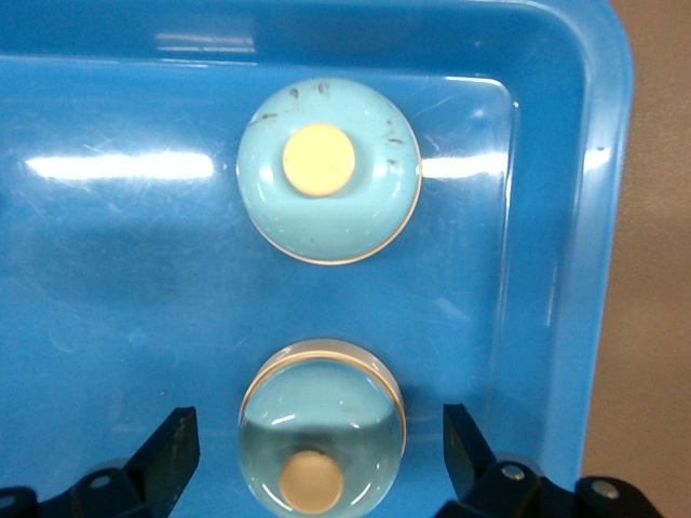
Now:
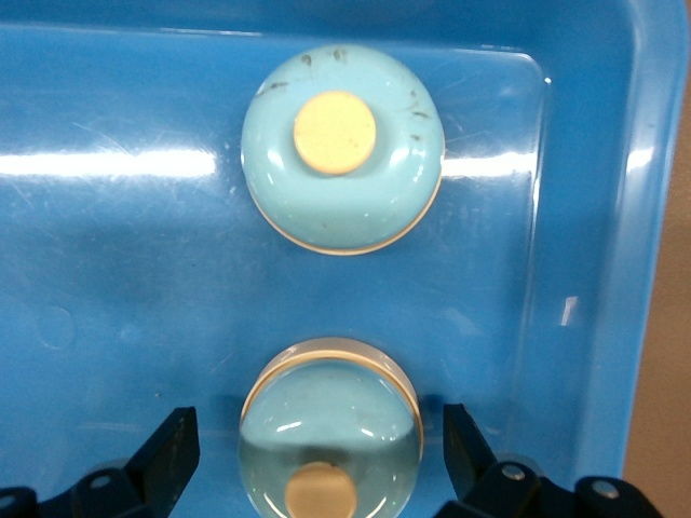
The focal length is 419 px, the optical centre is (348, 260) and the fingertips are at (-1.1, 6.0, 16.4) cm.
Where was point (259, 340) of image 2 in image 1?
[257, 342]
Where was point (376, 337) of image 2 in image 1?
[362, 337]
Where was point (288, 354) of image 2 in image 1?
[283, 354]
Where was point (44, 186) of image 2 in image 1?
[58, 202]
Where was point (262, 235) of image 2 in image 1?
[258, 246]
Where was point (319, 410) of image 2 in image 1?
[310, 405]
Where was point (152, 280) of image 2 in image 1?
[158, 287]
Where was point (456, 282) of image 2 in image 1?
[435, 287]
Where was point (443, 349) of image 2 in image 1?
[424, 347]
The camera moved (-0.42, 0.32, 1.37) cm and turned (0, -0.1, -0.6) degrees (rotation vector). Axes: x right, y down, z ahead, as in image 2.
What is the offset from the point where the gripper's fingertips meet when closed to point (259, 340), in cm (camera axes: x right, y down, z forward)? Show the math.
Same point in image 1: (257, 342)
Lens distortion: small
With the camera's turn undone = (257, 342) rotated by (0, 0.1, 0.6) degrees = (257, 341)
Disparity in x = 257 - 259 = -2 px, too small to triangulate
Depth by eye ≈ 15.1 cm
Right of the camera = (x - centre x) × depth / focal length = (259 - 348) × 15.1 / 419 = -3.2 cm
Down from the camera = (y - centre y) × depth / focal length = (340 - 260) × 15.1 / 419 = 2.9 cm
From the fingertips = (right, down, depth) - fingertips = (-3.2, 2.9, 15.1) - (-1.1, 6.0, 16.4) = (-2.1, -3.1, -1.3) cm
Is that point where the fingertips would close? no
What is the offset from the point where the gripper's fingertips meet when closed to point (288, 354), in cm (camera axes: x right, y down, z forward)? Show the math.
Same point in image 1: (283, 354)
Lens distortion: small
With the camera's turn undone = (283, 354) rotated by (0, 0.1, 0.6) degrees = (283, 353)
Disparity in x = 283 - 288 = -5 px, too small to triangulate
Depth by eye ≈ 14.4 cm
Right of the camera = (x - centre x) × depth / focal length = (288 - 348) × 14.4 / 419 = -2.1 cm
Down from the camera = (y - centre y) × depth / focal length = (354 - 260) × 14.4 / 419 = 3.2 cm
From the fingertips = (right, down, depth) - fingertips = (-2.1, 3.2, 14.4) - (-1.1, 6.0, 16.4) = (-1.0, -2.8, -2.0) cm
Is that point where the fingertips would close? no
